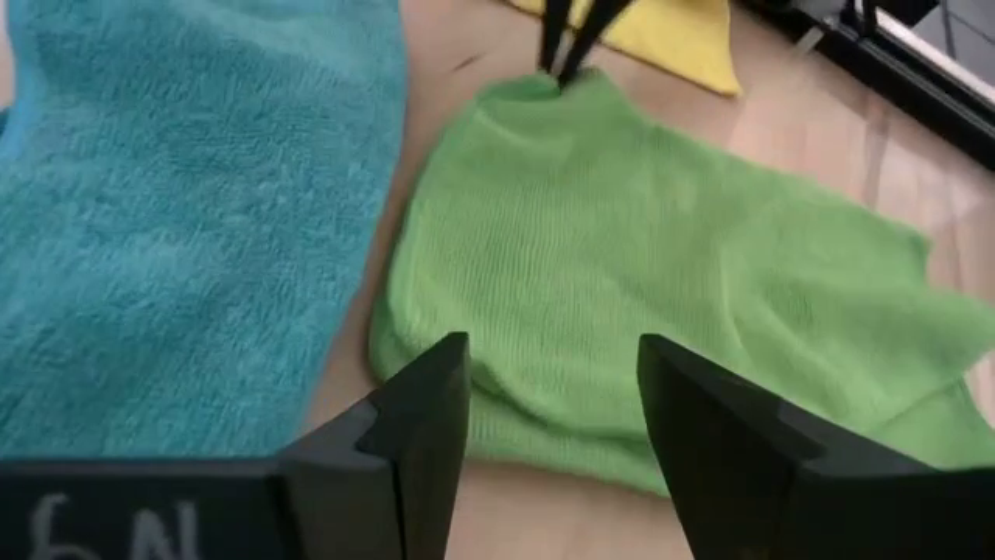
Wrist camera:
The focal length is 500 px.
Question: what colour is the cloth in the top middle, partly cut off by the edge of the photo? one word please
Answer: yellow

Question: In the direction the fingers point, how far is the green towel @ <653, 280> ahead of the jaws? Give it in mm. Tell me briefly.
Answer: Looks like 110 mm.

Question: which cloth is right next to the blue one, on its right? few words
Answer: the green cloth

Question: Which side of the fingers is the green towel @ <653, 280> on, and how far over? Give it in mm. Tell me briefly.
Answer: I'd say 57 mm right.

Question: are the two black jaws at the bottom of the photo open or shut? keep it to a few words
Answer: open, with a gap between

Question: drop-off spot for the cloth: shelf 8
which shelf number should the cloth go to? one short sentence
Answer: the cloth should go to shelf 8.

